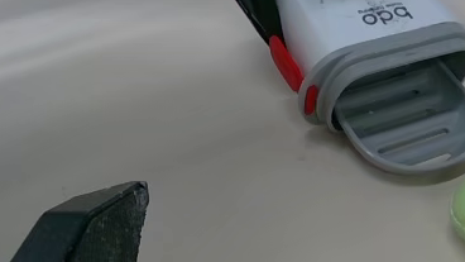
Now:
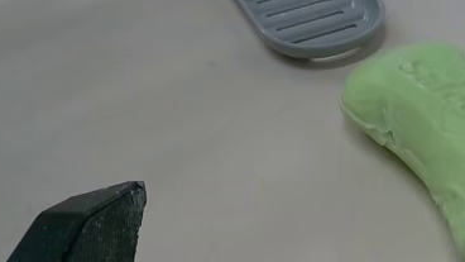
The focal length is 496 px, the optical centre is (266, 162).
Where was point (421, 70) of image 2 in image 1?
out of view
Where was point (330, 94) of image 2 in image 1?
[431, 199]
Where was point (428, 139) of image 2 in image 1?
out of view
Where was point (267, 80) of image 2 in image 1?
[362, 181]
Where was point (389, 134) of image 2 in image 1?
out of view
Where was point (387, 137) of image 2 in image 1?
out of view
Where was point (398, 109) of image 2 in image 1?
out of view
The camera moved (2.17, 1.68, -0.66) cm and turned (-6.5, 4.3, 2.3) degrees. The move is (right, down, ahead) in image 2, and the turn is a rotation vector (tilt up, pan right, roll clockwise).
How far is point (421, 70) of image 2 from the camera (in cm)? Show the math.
In image 1: out of view, so can't triangulate
Depth ~ 15.5 cm
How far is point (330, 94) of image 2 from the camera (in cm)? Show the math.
In image 1: (431, 199)
Lens distortion: small
With the camera's turn undone = (431, 199) rotated by (6.5, -4.3, -2.3) degrees = (391, 137)
Parallax in x = 391 - 330 = 61 px
Pixels from centre = 391 - 266 = 125 px
Depth = (focal length * move right - pixels from centre * move ahead) / parallax = (496 * 2.17 - 125 * (-0.66)) / 61 = (1076.32 - (-82.5)) / 61 = 1158.82 / 61 = 19.0 cm
